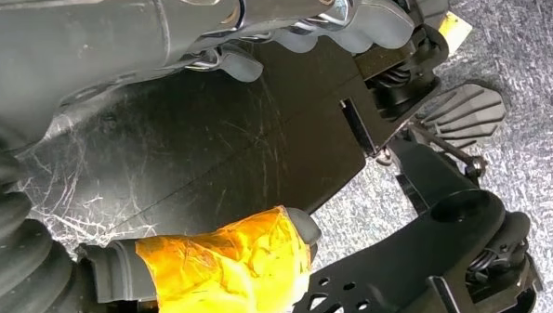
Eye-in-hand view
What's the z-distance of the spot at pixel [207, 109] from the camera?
About 17.8 centimetres from the camera.
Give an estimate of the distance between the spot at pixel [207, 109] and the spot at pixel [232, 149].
Best guess: 2.1 centimetres.
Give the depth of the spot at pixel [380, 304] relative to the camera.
23.6 centimetres.
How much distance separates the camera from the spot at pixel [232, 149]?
That's 18.3 centimetres.
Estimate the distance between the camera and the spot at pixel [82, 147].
I'd say 16.2 centimetres.
